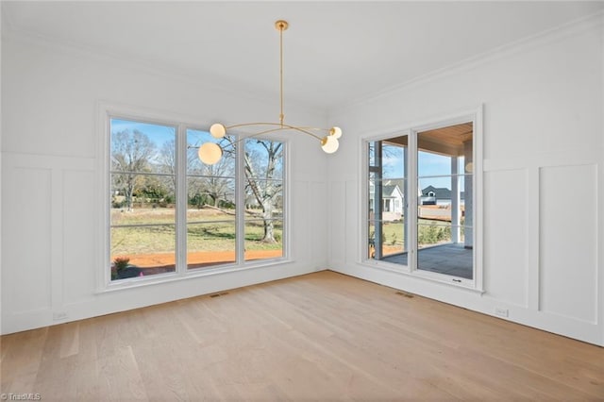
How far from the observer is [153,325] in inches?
127

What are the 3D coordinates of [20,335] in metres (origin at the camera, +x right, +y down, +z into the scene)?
(-2.86, 1.37, 2.95)

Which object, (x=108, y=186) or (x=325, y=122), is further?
(x=325, y=122)

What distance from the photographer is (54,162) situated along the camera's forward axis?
320cm

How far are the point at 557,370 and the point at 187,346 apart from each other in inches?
126

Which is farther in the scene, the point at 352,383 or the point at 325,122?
the point at 325,122

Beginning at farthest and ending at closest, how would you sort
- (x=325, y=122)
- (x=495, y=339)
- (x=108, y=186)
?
(x=325, y=122) > (x=108, y=186) > (x=495, y=339)

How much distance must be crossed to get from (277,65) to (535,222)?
11.6 ft

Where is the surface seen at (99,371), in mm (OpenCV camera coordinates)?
(-1658, 1395, 2379)

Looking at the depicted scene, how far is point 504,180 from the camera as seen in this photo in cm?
339

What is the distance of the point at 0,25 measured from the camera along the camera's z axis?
2846 mm

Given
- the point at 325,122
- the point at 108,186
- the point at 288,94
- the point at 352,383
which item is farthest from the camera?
the point at 325,122

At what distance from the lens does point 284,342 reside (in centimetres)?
287

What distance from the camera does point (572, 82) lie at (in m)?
2.95

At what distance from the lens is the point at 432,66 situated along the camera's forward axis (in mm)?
3828

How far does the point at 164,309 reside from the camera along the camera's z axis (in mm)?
3707

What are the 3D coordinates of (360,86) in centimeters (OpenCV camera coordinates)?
(92, -179, 454)

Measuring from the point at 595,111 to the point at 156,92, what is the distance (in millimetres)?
4931

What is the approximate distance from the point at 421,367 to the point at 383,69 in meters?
3.52

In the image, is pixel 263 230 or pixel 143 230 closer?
pixel 143 230

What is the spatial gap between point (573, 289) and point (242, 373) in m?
3.30

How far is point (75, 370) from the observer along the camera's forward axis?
2.39 meters

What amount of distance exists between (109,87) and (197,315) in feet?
9.74
